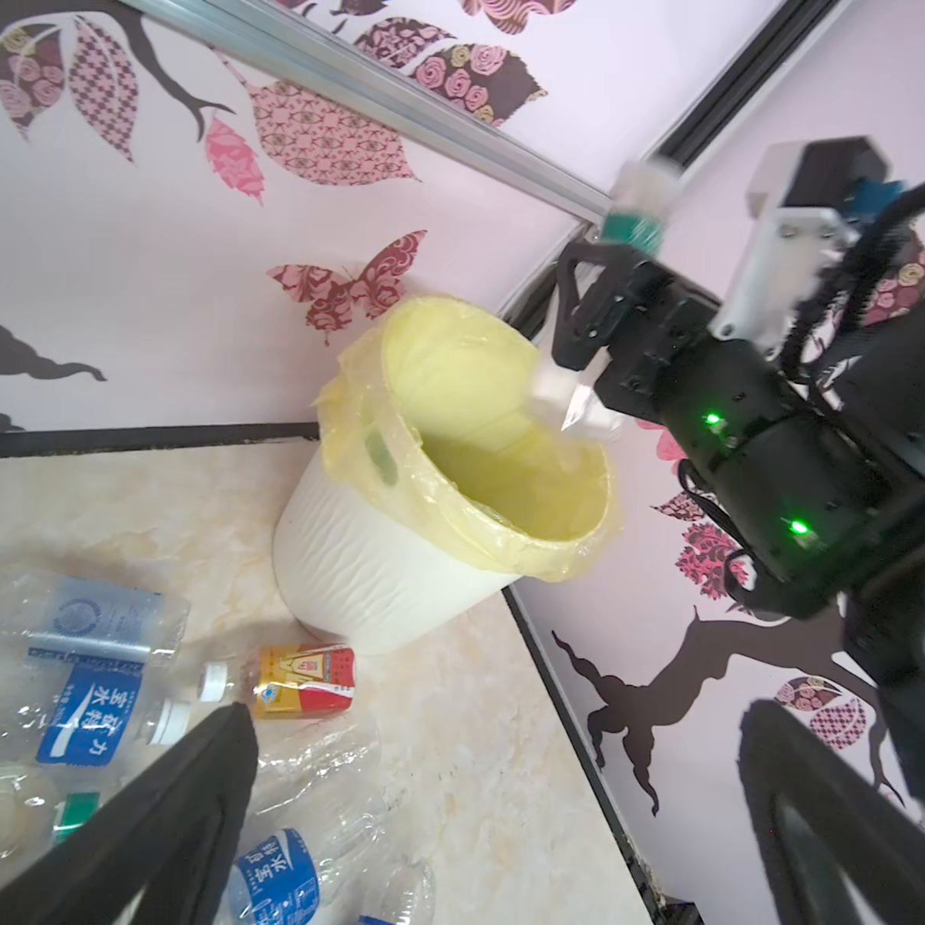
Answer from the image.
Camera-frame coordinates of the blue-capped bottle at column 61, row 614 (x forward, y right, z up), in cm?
[39.3, -32.9, -12.4]
